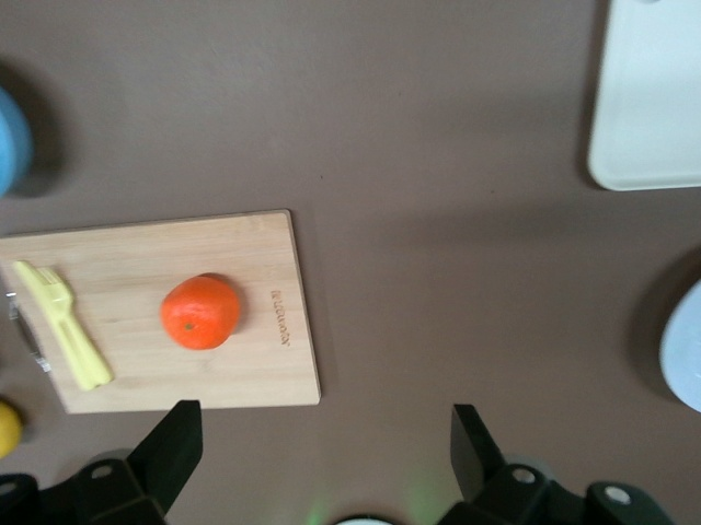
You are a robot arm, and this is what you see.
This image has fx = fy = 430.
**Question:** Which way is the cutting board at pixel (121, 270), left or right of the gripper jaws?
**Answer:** left

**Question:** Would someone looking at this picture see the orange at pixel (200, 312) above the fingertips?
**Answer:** yes

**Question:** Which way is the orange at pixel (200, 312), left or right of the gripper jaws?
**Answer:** left

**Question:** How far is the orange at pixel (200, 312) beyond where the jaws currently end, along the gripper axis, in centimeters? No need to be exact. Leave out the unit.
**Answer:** 24

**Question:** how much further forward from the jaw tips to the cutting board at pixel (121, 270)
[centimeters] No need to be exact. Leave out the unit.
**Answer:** 30

